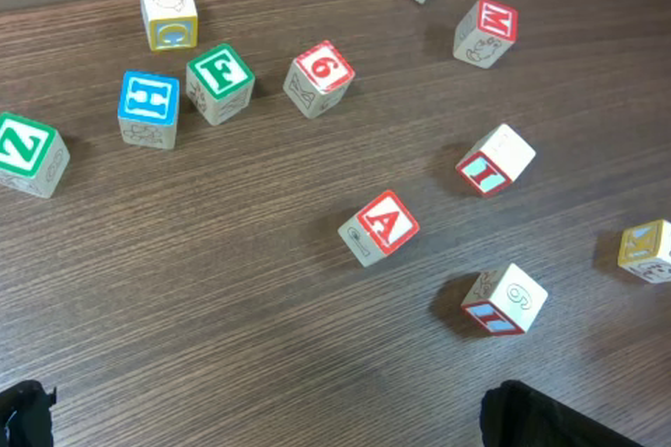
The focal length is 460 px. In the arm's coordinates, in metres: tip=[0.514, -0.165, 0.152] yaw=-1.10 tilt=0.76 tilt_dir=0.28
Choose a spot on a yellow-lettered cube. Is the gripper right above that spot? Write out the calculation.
Yellow-lettered cube: at (167, 32)
Going straight down, the gripper lands at: (220, 388)
Error right in the image ≈ -0.044 m
Error up in the image ≈ 0.210 m
Image right, in the arm's axes = (cos(yaw), sin(yaw)) = (cos(-1.10), sin(-1.10)) = (0.454, -0.891)
Image up, in the arm's axes = (-sin(yaw), cos(yaw)) = (0.891, 0.454)
Move = error right × image right + error up × image up = -0.044 × (0.454, -0.891) + 0.210 × (0.891, 0.454) = (0.167, 0.135) m
New position = tip + move = (0.514, -0.165) + (0.167, 0.135) = (0.681, -0.030) m
Length of the move = √(0.167² + 0.135²) = 0.215 m
Lined up (within 0.02 m)? 0.215 ≥ 0.02, so no
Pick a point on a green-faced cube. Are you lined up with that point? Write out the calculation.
Green-faced cube: at (220, 74)
Going straight down, the gripper lands at: (220, 388)
Error right in the image ≈ -0.010 m
Error up in the image ≈ 0.174 m
Image right, in the arm's axes = (cos(yaw), sin(yaw)) = (cos(-1.10), sin(-1.10)) = (0.454, -0.891)
Image up, in the arm's axes = (-sin(yaw), cos(yaw)) = (0.891, 0.454)
Move = error right × image right + error up × image up = -0.010 × (0.454, -0.891) + 0.174 × (0.891, 0.454) = (0.150, 0.088) m
New position = tip + move = (0.514, -0.165) + (0.150, 0.088) = (0.664, -0.077) m
Length of the move = √(0.150² + 0.088²) = 0.174 m
Lined up (within 0.02 m)? 0.174 ≥ 0.02, so no
